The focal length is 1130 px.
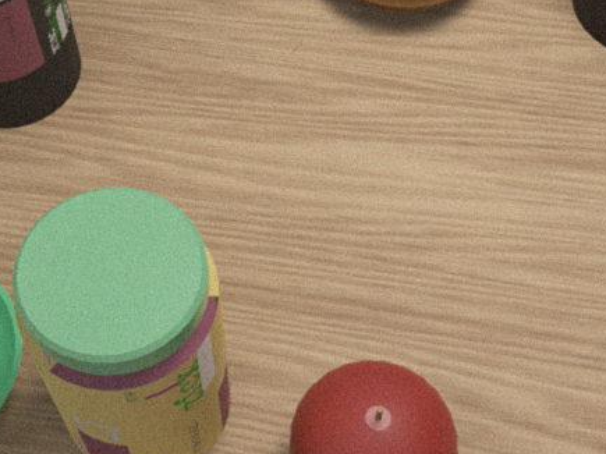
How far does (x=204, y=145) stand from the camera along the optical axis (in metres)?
0.57

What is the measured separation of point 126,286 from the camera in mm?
388

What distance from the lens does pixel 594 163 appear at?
22.56 inches

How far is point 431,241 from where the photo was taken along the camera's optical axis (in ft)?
1.81

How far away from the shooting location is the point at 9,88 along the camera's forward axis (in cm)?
55.0

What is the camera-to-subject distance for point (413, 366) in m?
0.52

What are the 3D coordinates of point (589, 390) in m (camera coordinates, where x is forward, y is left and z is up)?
(0.515, -0.126, -0.072)

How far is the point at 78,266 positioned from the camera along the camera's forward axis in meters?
0.39

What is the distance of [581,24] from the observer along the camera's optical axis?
2.016 feet

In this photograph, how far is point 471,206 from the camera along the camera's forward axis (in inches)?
22.05
